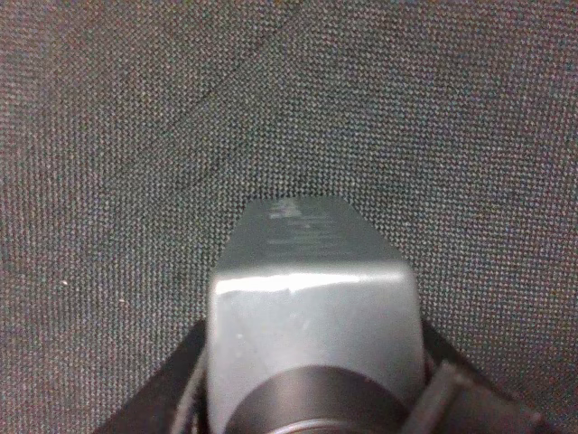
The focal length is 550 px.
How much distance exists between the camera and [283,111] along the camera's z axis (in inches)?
7.18

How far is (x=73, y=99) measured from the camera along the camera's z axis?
7.10 inches

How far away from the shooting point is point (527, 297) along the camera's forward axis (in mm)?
193

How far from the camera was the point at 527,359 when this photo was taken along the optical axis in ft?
0.644

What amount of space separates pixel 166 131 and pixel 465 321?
121 mm

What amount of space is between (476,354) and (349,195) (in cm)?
7.2

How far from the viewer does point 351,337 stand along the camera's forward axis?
89 mm

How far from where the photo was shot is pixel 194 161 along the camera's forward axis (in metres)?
0.184

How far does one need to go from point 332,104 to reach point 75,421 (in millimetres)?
142

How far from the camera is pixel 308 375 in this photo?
87 millimetres

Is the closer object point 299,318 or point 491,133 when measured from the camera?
point 299,318

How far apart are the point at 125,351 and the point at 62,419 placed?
33 mm

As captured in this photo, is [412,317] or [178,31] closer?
[412,317]

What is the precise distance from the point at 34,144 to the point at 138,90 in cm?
3.8

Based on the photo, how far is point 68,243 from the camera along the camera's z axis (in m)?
0.187

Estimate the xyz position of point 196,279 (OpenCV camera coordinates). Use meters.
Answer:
(-0.033, 0.021, 0.189)

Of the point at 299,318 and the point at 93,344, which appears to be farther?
the point at 93,344

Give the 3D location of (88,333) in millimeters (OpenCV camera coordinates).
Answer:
(-70, 40, 191)

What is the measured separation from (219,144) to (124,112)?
33mm

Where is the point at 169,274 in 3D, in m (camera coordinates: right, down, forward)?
(-0.042, 0.019, 0.189)

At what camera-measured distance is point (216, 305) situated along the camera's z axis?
90 millimetres
